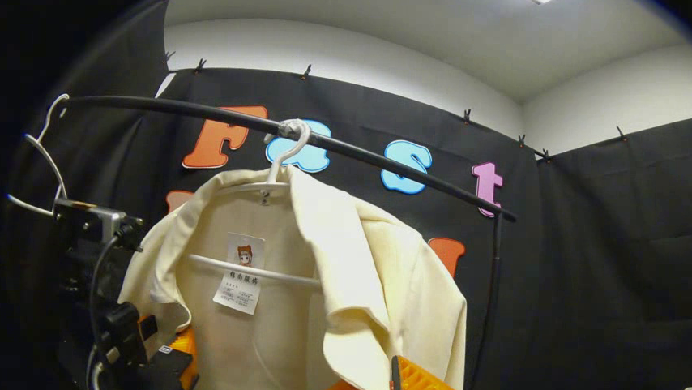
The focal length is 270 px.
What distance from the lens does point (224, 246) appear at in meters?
0.27

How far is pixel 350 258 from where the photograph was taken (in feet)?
0.50

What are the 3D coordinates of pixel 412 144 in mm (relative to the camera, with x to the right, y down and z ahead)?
(271, -249, 1060)

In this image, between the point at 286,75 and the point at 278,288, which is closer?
the point at 278,288

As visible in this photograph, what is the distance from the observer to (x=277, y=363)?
7.59 inches

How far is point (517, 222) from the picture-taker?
3.487ft

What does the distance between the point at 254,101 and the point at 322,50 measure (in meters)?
1.05

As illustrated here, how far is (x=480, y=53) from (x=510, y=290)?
6.907 ft

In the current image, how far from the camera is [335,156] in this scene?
3.245 feet

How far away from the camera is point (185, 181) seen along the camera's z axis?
2.710 ft

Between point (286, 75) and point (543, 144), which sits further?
point (543, 144)

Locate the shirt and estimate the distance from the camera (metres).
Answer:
(286, 305), 0.224 metres

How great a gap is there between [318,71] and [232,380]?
1.86m

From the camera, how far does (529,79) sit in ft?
5.69

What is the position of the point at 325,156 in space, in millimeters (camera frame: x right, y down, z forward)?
(-81, -166, 982)

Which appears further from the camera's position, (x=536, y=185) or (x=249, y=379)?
(x=536, y=185)

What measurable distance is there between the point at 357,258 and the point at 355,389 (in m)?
0.09

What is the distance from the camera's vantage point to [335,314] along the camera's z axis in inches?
4.88

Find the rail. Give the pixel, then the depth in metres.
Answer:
(279, 130), 0.312 metres
